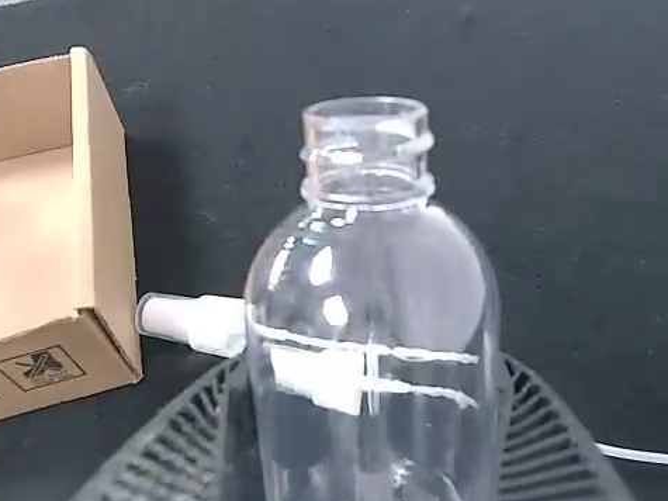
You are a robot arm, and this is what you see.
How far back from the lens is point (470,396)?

129 mm

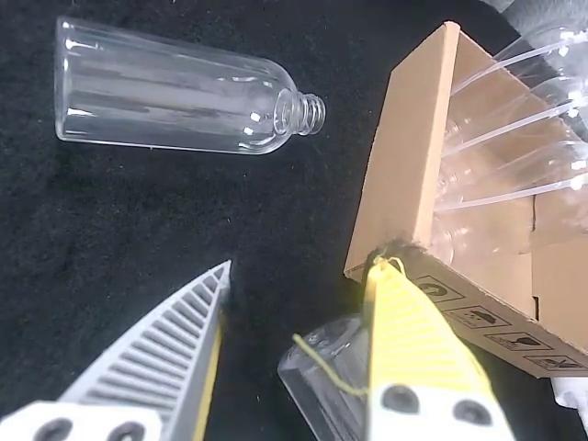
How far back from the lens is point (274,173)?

206 mm

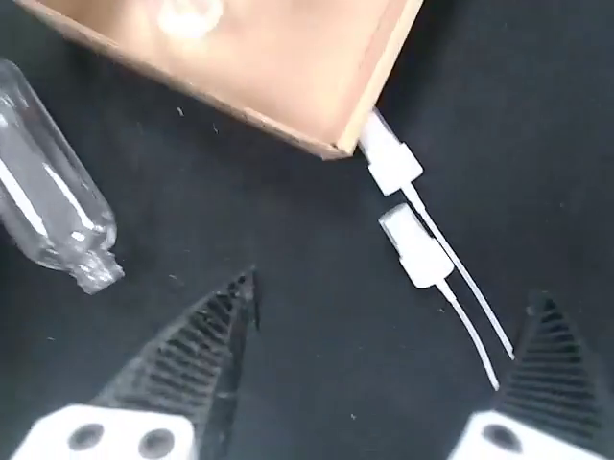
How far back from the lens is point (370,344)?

245 mm

